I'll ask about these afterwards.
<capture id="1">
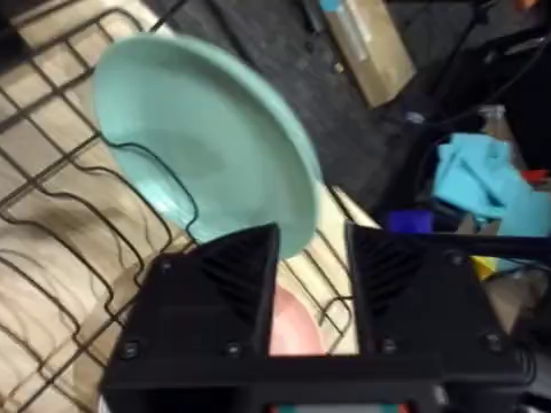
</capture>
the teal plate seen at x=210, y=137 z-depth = 0.29 metres
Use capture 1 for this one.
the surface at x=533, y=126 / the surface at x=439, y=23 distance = 0.69 metres
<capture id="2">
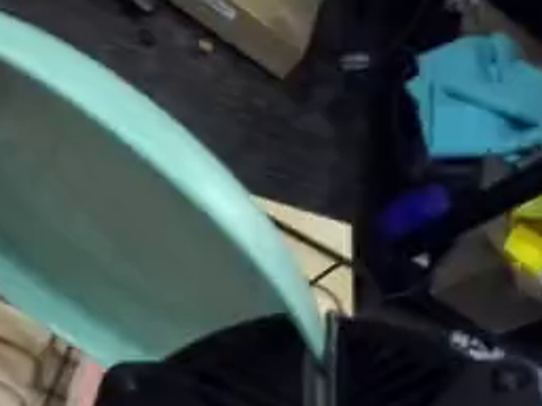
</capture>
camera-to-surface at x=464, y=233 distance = 1.61 metres
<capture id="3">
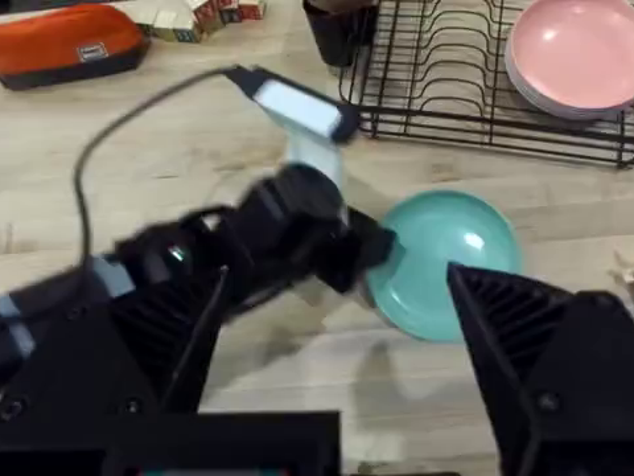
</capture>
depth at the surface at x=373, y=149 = 0.64 metres
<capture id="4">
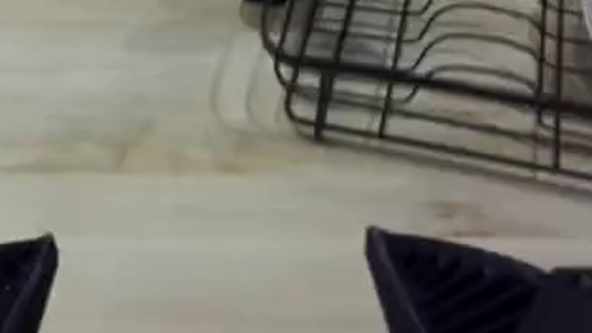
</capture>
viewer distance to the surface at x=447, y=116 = 0.50 metres
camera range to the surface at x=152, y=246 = 0.43 metres
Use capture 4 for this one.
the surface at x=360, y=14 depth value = 0.54 metres
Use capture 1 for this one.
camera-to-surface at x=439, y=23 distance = 2.03 metres
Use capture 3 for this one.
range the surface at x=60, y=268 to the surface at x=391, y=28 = 0.56 metres
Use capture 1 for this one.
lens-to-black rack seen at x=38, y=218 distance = 0.31 metres
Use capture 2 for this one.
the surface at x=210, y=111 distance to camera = 1.89 metres
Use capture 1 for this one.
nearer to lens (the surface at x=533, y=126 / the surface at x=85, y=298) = the surface at x=85, y=298
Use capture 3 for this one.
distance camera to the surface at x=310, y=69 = 0.69 metres
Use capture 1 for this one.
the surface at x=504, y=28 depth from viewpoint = 2.31 metres
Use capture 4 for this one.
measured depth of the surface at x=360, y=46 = 0.52 metres
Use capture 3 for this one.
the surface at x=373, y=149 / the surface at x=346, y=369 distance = 0.28 metres
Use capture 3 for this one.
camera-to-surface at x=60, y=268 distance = 0.64 metres
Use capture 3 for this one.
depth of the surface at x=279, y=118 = 0.39 metres
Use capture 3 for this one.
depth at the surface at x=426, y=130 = 0.64 metres
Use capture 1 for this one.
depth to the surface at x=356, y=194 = 1.66 metres
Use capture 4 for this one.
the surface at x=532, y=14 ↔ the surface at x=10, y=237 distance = 0.41 metres
